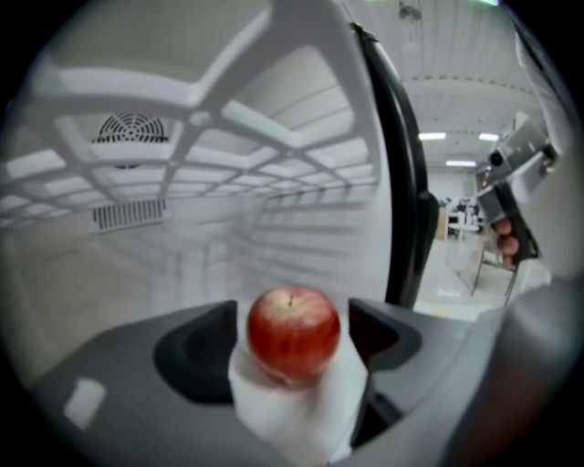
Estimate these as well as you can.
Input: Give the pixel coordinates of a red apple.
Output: (293, 329)
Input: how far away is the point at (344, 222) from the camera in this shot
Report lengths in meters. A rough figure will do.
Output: 0.14 meters
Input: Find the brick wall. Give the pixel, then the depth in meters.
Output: no brick wall in view
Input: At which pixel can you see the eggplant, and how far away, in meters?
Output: no eggplant visible
